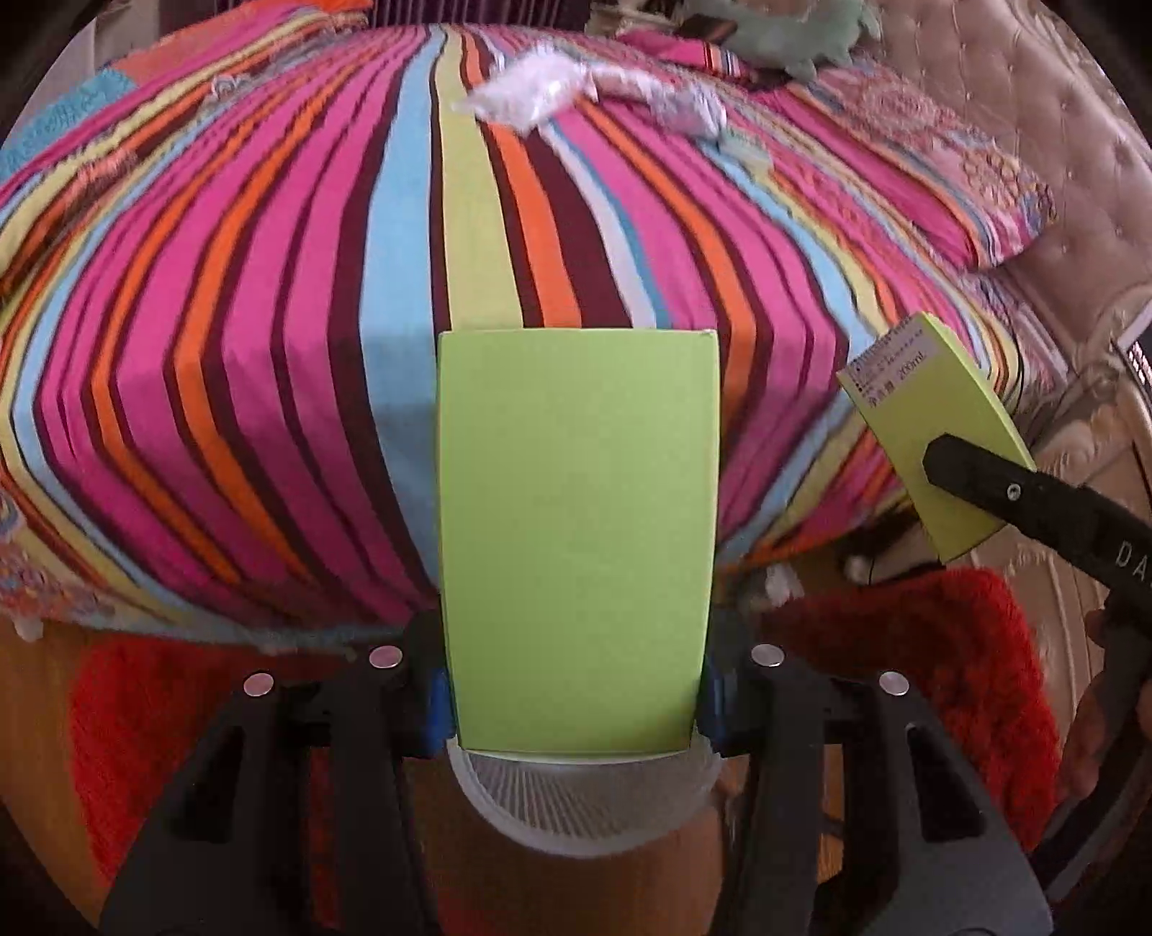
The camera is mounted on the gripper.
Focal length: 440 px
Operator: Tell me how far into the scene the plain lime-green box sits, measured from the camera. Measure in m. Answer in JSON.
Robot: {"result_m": 0.068}
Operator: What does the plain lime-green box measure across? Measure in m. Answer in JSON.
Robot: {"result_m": 0.045}
